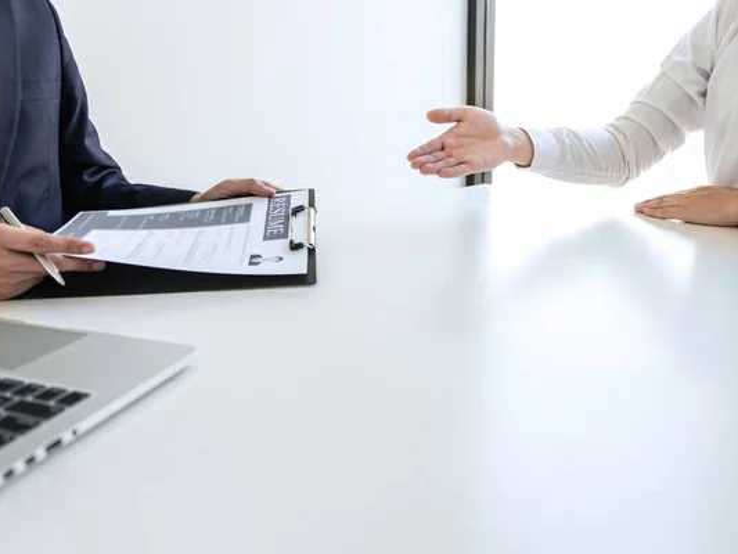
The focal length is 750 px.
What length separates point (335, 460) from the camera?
477 mm

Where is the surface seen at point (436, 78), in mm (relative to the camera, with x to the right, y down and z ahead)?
(228, -667, 2521)

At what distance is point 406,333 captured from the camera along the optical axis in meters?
0.69

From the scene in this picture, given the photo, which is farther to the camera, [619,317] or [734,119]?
[734,119]

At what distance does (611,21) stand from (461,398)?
211cm

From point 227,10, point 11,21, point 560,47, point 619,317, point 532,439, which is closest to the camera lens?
point 532,439

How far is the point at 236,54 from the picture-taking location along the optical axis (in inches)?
82.1

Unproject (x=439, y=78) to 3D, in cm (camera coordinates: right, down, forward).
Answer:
(24, -67, 253)

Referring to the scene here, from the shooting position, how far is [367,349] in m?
0.65

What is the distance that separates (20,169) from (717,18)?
1.17m

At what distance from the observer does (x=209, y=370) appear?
0.61m

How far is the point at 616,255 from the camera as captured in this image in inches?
36.7

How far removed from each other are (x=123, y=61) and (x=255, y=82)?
15.3 inches

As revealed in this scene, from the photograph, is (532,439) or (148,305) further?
(148,305)

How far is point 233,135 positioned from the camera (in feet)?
6.97

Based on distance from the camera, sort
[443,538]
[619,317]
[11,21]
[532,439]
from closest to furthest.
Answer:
[443,538] → [532,439] → [619,317] → [11,21]

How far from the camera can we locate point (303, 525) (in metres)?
0.41

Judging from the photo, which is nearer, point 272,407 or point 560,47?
point 272,407

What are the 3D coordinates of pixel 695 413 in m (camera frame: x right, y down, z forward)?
(0.23, 0.10, 0.54)

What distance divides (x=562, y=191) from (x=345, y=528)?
3.46ft

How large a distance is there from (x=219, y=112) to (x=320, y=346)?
1.56 m

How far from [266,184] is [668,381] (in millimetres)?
693

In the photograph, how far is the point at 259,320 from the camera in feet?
2.38
